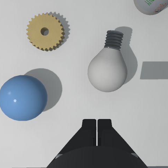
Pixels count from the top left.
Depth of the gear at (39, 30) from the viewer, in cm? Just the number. 31.5
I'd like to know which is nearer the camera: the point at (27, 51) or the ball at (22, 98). ball at (22, 98)
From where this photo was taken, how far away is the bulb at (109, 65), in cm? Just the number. 27.4
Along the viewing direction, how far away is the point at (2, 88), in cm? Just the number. 28.6
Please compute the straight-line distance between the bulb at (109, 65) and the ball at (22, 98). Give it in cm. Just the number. 12.1
